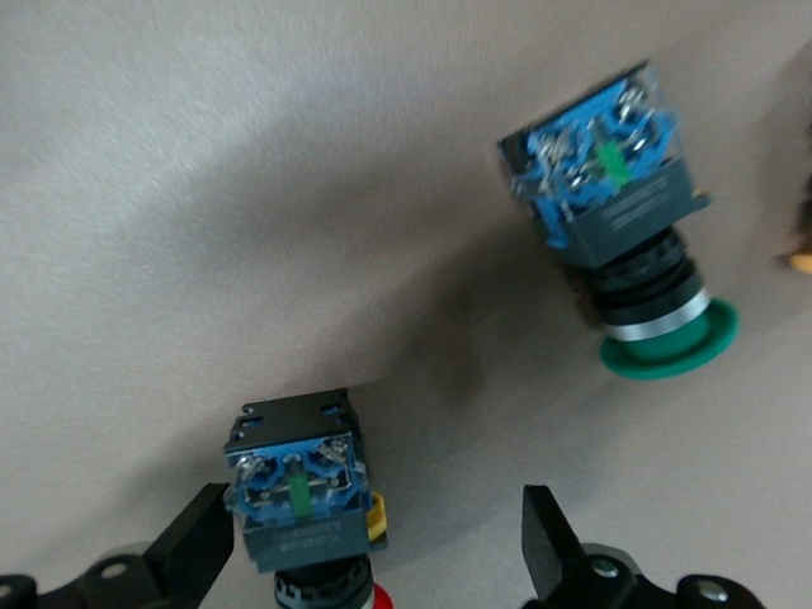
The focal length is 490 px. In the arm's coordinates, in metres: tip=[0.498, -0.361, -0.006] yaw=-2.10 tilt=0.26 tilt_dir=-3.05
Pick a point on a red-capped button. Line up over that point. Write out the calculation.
Red-capped button: at (301, 489)
Where the gripper would land: (379, 496)
Offset right in the picture ≈ -0.021 m
Offset up in the picture ≈ 0.027 m
Picture right, in the arm's axes = (cos(yaw), sin(yaw)) = (cos(-2.10), sin(-2.10)) = (-0.505, -0.863)
Picture up, in the arm's axes = (-sin(yaw), cos(yaw)) = (0.863, -0.505)
Move = offset right × picture right + offset up × picture up = -0.021 × (-0.505, -0.863) + 0.027 × (0.863, -0.505) = (0.034, 0.004) m
Goal = tip + move = (0.498, -0.361) + (0.034, 0.004) = (0.532, -0.357) m
Length of the move = √(0.034² + 0.004²) = 0.034 m
Lined up before moving (within 0.02 m)? 0.034 ≥ 0.02, so no
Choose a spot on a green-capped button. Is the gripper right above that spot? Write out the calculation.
Green-capped button: at (621, 216)
Where the gripper would land: (379, 496)
Offset right in the picture ≈ 0.063 m
Offset up in the picture ≈ 0.092 m
Picture right, in the arm's axes = (cos(yaw), sin(yaw)) = (cos(-2.10), sin(-2.10)) = (-0.505, -0.863)
Picture up, in the arm's axes = (-sin(yaw), cos(yaw)) = (0.863, -0.505)
Move = offset right × picture right + offset up × picture up = 0.063 × (-0.505, -0.863) + 0.092 × (0.863, -0.505) = (0.048, -0.101) m
Goal = tip + move = (0.498, -0.361) + (0.048, -0.101) = (0.546, -0.462) m
Length of the move = √(0.048² + (-0.101)²) = 0.112 m
Lined up (within 0.02 m)? 0.112 ≥ 0.02, so no
